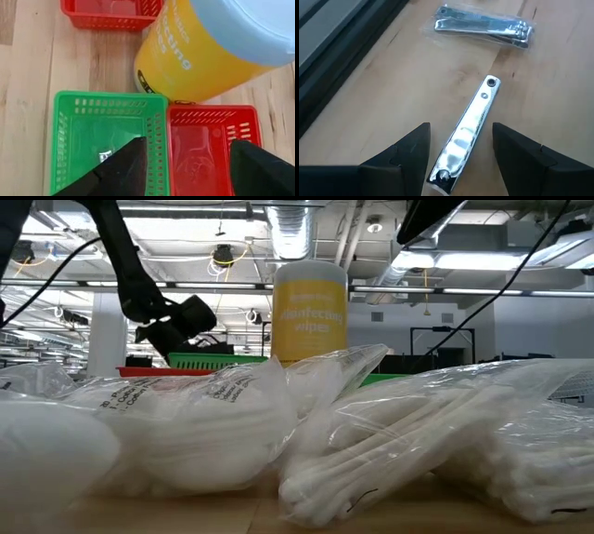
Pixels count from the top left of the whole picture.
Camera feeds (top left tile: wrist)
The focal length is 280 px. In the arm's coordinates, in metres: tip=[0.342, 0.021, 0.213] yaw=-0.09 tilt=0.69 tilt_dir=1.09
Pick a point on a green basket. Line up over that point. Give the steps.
Green basket: at (81, 141)
Spot straight below the gripper: (112, 166)
Error right in the picture ≈ -0.036 m
Error up in the picture ≈ 0.026 m
Picture right, in the arm's axes = (cos(yaw), sin(yaw)) = (cos(-0.09), sin(-0.09)) = (0.996, -0.090)
Picture up, in the arm's axes = (-sin(yaw), cos(yaw)) = (0.090, 0.996)
Move = error right × picture right + error up × picture up = -0.036 × (0.996, -0.090) + 0.026 × (0.090, 0.996) = (-0.034, 0.029) m
New position = tip + move = (0.342, 0.021) + (-0.034, 0.029) = (0.308, 0.050) m
Distance to move = √((-0.034)² + 0.029²) = 0.045 m
Lined up before moving (within 0.02 m)? 0.045 ≥ 0.02, so no
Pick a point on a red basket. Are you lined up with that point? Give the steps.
Red basket: at (209, 170)
Spot straight below the gripper: (112, 166)
Error right in the picture ≈ 0.123 m
Error up in the picture ≈ -0.005 m
Picture right, in the arm's axes = (cos(yaw), sin(yaw)) = (cos(-0.09), sin(-0.09)) = (0.996, -0.090)
Picture up, in the arm's axes = (-sin(yaw), cos(yaw)) = (0.090, 0.996)
Move = error right × picture right + error up × picture up = 0.123 × (0.996, -0.090) + (-0.005) × (0.090, 0.996) = (0.122, -0.016) m
New position = tip + move = (0.342, 0.021) + (0.122, -0.016) = (0.464, 0.005) m
Distance to move = √(0.122² + (-0.016)²) = 0.123 m
Lined up (within 0.02 m)? 0.123 ≥ 0.02, so no
